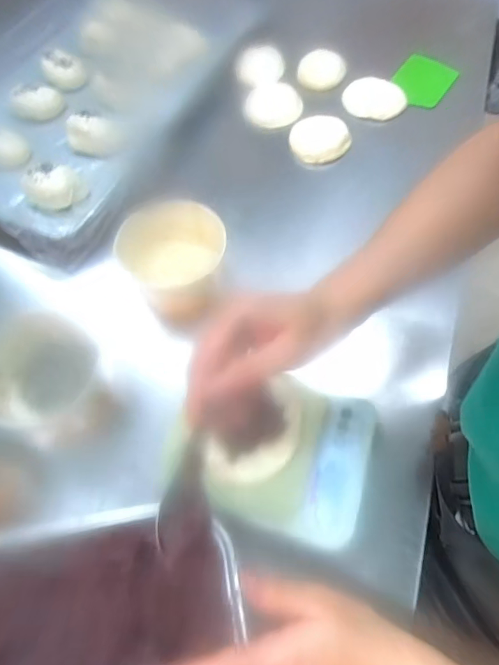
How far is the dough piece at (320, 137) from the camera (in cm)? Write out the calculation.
Edges: (288, 140), (351, 140)
Real size ≈ 9.6 cm
Size in the image = 351 - 288 = 63 px
Focal length ≈ 450 px
Distance = focal length * real size / size in the image = 450 * 9.6 / 63 = 68.6 cm
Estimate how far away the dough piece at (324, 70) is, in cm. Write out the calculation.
Edges: (296, 70), (346, 70)
Real size ≈ 8.4 cm
Size in the image = 346 - 296 = 50 px
Distance = focal length * real size / size in the image = 450 * 8.4 / 50 = 75.6 cm
